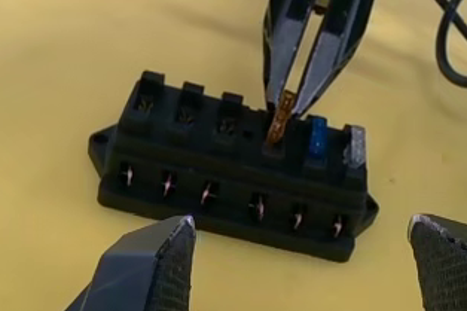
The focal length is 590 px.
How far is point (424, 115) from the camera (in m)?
0.29
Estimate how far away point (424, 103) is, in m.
0.30
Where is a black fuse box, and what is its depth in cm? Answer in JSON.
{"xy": [185, 152], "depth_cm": 19.8}
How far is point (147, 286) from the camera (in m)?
0.07
